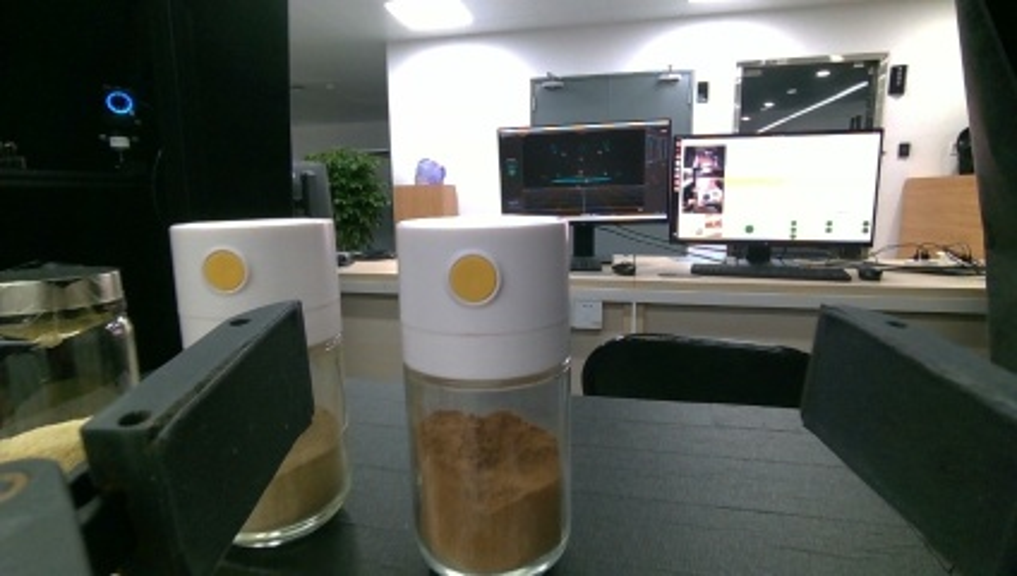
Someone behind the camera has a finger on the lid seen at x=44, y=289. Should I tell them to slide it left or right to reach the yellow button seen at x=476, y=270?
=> right
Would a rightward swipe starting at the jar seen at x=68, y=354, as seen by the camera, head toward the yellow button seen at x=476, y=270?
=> yes
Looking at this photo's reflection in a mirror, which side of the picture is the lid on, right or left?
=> right
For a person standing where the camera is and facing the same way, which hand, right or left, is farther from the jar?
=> right
